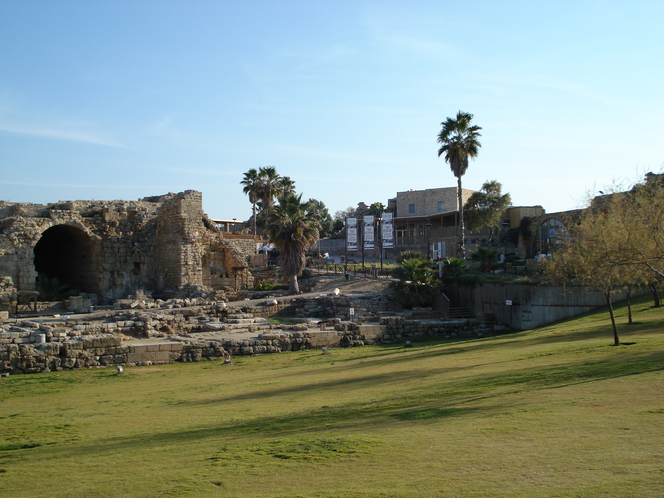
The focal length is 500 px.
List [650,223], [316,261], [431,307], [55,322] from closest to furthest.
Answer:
[650,223], [55,322], [431,307], [316,261]

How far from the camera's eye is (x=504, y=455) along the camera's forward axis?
5.67 m

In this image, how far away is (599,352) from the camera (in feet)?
40.0

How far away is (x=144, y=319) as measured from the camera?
20453 millimetres

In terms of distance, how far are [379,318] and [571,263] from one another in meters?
10.4

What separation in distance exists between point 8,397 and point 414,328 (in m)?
16.8

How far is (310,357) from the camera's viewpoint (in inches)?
735

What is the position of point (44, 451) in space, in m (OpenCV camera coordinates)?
(-4.26, 3.01, 7.45)

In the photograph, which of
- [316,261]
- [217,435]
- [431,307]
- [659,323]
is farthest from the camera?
[316,261]

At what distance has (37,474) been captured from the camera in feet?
20.5

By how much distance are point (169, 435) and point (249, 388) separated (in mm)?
4506

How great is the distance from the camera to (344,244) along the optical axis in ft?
197

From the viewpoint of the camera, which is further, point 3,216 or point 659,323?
point 3,216

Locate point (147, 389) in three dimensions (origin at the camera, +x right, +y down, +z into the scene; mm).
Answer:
(-4783, 3631, 12984)

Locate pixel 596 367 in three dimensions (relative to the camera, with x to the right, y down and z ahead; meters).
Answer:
(5.48, 2.46, 10.42)

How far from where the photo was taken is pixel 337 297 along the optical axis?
2866cm

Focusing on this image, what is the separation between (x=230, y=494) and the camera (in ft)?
16.9

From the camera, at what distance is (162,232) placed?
32.9 m

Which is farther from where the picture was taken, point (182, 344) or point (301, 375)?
point (182, 344)

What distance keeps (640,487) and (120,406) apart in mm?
9910

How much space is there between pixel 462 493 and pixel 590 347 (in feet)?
33.2

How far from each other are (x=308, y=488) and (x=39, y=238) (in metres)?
28.1

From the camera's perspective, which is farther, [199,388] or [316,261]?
[316,261]
